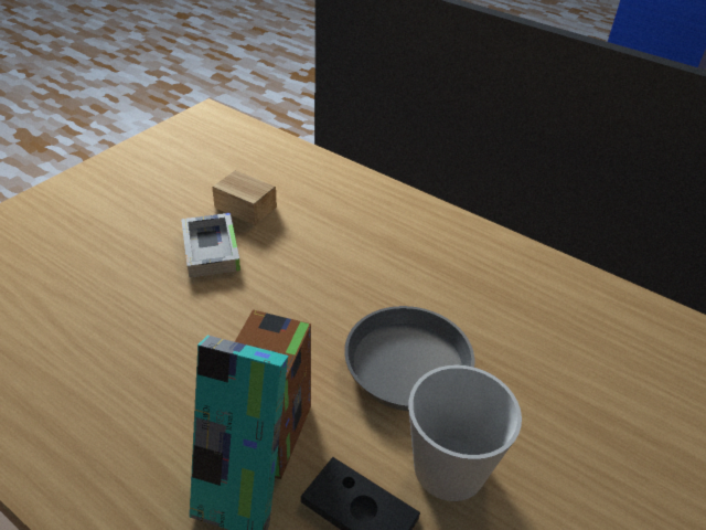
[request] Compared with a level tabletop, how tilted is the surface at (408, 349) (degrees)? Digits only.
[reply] 0
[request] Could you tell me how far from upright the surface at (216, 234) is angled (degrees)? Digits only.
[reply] 90
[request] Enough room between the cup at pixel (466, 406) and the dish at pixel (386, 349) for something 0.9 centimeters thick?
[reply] Yes
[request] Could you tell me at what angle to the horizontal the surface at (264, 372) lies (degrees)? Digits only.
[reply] 70
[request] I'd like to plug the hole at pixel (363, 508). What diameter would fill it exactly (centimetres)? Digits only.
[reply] 2.1
